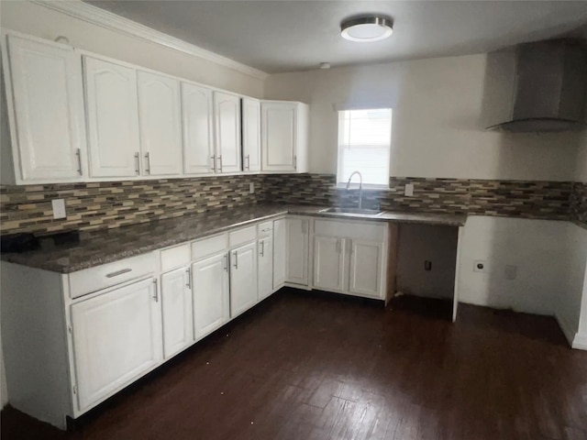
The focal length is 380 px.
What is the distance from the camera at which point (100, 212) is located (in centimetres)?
262

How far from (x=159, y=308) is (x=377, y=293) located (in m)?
2.06

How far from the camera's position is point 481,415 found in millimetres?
2121

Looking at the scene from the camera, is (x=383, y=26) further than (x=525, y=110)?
No

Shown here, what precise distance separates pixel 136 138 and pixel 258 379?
178cm

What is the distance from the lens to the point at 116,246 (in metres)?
2.20

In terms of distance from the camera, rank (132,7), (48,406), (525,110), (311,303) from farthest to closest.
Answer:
(311,303), (525,110), (132,7), (48,406)

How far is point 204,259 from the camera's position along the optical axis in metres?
2.73

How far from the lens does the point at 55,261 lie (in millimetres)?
1836

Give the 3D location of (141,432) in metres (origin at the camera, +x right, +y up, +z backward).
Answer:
(-0.79, -1.11, -1.97)

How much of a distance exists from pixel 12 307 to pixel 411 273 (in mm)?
3362

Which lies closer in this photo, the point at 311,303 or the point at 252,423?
the point at 252,423

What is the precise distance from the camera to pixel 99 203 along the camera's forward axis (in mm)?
2615

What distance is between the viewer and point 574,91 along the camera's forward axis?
9.93ft

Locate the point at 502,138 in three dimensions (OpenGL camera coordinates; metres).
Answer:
(1.92, 0.75, -3.47)

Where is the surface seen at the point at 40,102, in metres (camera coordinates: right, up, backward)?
(-1.31, 0.61, -1.95)

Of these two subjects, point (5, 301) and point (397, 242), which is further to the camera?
point (397, 242)

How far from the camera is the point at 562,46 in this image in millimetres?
2990

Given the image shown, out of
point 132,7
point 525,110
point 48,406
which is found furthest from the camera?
point 525,110

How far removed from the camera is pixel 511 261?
11.7 feet

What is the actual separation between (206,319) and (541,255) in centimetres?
302

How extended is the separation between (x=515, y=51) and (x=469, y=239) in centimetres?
172

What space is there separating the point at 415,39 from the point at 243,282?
2.44m
